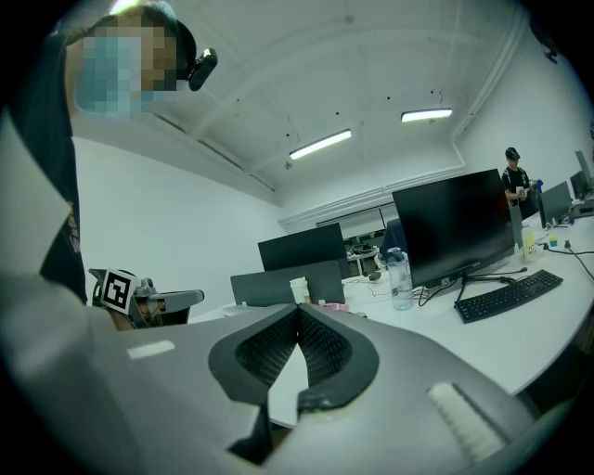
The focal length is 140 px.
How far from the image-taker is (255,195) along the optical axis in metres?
3.11

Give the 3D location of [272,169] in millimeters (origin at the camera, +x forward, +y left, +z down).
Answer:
(3377, 703, -1718)

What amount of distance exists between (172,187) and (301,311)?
219.7 centimetres

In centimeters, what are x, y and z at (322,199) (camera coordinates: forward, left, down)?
(336.9, -56.5, -88.6)

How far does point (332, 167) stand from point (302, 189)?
0.98 metres

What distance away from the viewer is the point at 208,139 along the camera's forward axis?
208.9 centimetres

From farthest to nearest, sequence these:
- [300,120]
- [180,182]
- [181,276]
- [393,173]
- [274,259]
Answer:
[393,173], [300,120], [180,182], [181,276], [274,259]

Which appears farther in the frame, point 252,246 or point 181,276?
point 252,246

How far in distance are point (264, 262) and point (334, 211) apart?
256.3cm

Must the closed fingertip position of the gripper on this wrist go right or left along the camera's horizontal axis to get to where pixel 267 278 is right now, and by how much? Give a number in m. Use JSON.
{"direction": "left", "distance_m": 0.191}

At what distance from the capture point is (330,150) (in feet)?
9.57

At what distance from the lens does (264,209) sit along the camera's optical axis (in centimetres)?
320.6

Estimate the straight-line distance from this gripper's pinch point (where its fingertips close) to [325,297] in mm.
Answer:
666

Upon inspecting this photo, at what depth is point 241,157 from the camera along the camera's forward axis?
2808 mm

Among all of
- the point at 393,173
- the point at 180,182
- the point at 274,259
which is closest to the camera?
the point at 274,259

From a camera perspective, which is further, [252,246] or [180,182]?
[252,246]

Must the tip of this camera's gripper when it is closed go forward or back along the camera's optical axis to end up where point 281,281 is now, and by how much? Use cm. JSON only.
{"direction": "forward", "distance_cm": 69.4}

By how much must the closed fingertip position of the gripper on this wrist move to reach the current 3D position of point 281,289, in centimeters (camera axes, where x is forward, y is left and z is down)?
(69.3, 10.0, 27.1)

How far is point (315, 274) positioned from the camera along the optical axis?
0.72 meters

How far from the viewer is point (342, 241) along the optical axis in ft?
2.76

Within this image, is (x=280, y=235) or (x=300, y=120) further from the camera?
(x=280, y=235)

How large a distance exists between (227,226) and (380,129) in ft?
11.66

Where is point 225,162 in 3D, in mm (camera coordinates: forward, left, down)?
(2420, 1491, -1461)

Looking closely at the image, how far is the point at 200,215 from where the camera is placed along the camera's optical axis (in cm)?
169.2

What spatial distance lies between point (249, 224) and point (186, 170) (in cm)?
141.0

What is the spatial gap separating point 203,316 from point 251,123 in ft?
9.45

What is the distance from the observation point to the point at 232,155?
263.9cm
